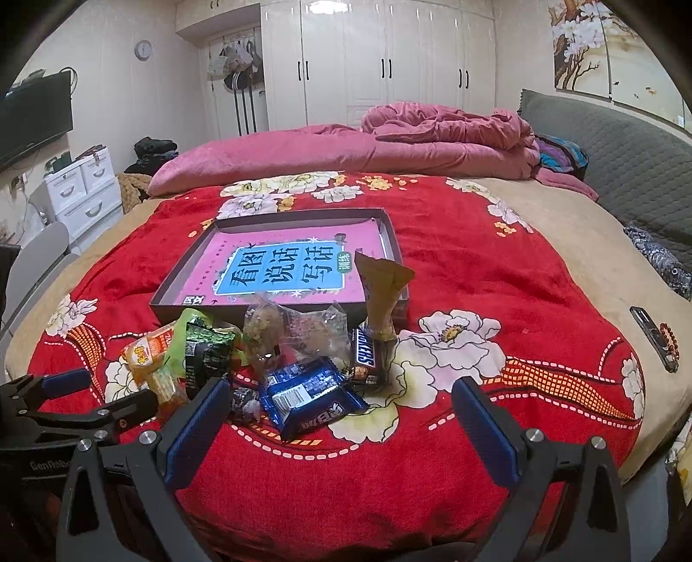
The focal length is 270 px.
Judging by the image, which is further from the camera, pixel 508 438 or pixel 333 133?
pixel 333 133

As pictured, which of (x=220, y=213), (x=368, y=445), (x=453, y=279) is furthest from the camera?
(x=220, y=213)

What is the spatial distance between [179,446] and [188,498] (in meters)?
0.14

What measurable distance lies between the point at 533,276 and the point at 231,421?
403 mm

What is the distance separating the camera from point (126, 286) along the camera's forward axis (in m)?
0.34

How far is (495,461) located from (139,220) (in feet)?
2.89

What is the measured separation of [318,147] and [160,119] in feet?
7.88

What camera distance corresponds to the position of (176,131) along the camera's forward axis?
6.483 ft

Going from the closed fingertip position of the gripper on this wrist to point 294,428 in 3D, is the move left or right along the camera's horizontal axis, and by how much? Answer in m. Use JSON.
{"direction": "left", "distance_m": 0.038}

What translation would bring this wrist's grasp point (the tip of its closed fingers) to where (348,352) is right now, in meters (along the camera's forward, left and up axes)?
(0.108, -0.004, -0.008)

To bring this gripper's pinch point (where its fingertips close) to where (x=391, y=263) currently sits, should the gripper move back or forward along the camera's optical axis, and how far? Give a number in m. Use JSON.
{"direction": "forward", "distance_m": 0.035}

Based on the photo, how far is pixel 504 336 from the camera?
0.783 feet

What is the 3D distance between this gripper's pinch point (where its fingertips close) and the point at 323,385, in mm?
75

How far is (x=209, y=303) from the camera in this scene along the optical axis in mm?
307

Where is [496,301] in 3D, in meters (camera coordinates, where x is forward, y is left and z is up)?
(0.287, -0.187, 0.002)

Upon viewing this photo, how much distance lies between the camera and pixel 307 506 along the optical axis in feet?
0.46

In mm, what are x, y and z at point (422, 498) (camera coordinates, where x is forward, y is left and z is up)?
(142, -56, -137)

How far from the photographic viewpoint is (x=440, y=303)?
0.29m

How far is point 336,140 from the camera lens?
2.359 feet

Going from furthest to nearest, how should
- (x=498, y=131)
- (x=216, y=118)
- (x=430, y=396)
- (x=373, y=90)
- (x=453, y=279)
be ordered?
(x=216, y=118), (x=373, y=90), (x=498, y=131), (x=453, y=279), (x=430, y=396)

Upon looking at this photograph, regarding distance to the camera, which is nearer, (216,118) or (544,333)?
(544,333)

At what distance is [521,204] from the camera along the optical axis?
573mm

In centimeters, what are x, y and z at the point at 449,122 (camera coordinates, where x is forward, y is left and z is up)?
(74.0, -38.4, 64.9)

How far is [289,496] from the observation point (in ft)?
0.48

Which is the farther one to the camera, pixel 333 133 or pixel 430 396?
pixel 333 133

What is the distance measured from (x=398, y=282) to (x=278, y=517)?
18.2 cm

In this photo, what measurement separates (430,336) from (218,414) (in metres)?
0.20
